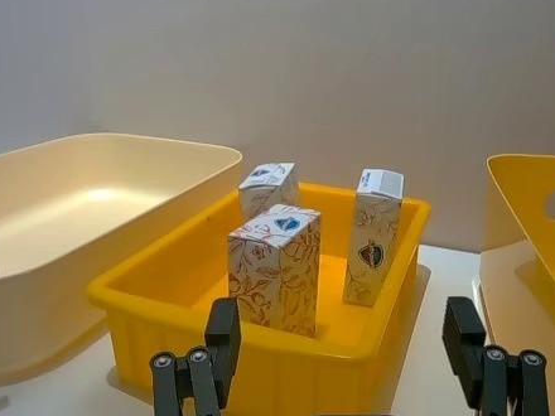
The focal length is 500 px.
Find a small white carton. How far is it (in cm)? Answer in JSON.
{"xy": [379, 196], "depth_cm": 37.1}
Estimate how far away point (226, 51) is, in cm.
53.9
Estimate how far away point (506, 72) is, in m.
0.45
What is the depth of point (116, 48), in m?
0.59
